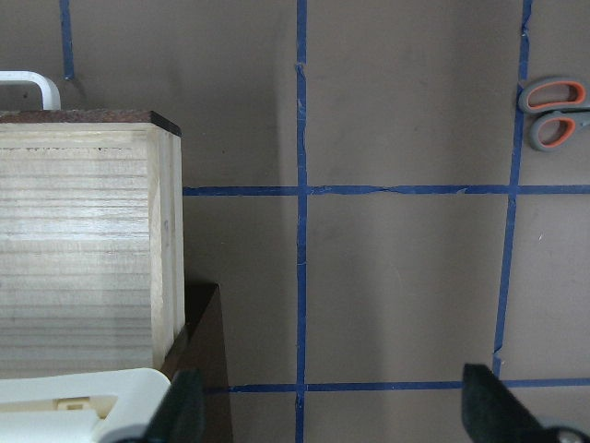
Input: Kindly provide the distance between the surface at column 178, row 113 and the surface at column 461, row 281.
Options: 1091 millimetres | 372 millimetres | 1868 millimetres | 637 millimetres
Output: 372 millimetres
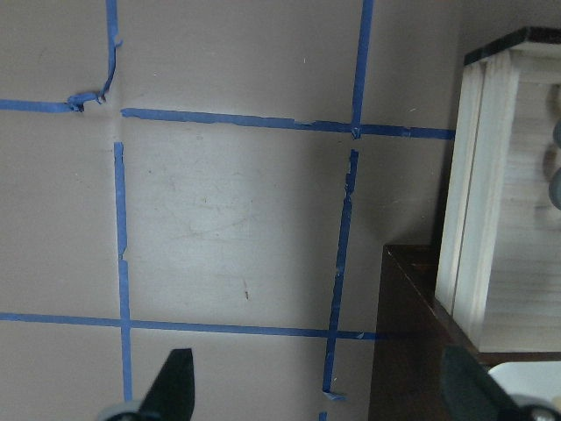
Input: Kindly provide the distance between the surface at column 16, row 133 and the surface at column 41, row 371.
Options: 38 millimetres | 280 millimetres | 74 millimetres | 144 millimetres
Output: 280 millimetres
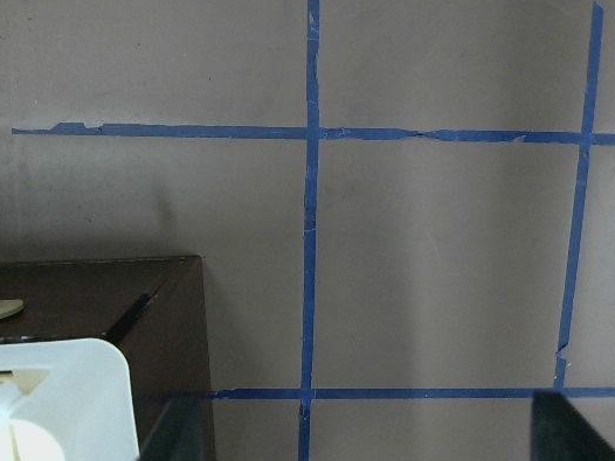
Input: Kindly provide the distance between the surface at column 130, row 256 and the surface at column 268, row 237.
Options: 202 millimetres | 43 millimetres | 121 millimetres | 72 millimetres
Output: 121 millimetres
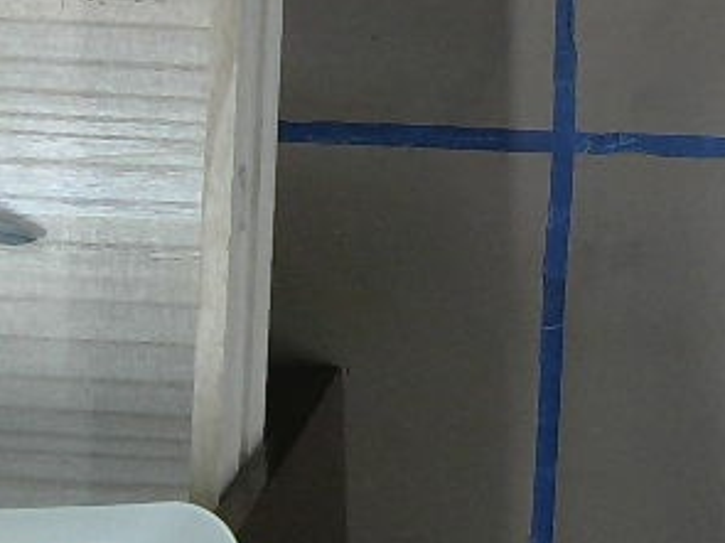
Input: Kindly provide the distance between the surface at column 116, row 205 and the surface at column 495, row 92.
Options: 775 millimetres | 178 millimetres | 475 millimetres | 291 millimetres
Output: 178 millimetres
